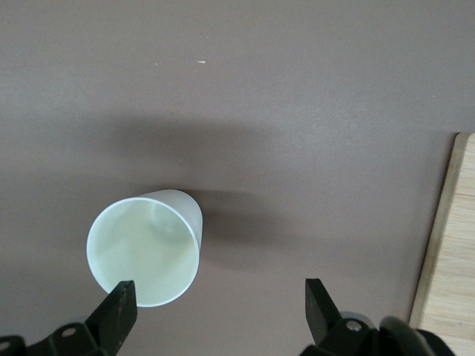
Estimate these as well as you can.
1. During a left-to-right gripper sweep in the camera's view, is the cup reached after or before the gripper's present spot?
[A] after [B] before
B
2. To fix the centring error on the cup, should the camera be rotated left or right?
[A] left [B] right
A
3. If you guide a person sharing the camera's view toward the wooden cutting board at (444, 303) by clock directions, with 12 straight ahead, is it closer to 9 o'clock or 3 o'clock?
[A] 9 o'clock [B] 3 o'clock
B
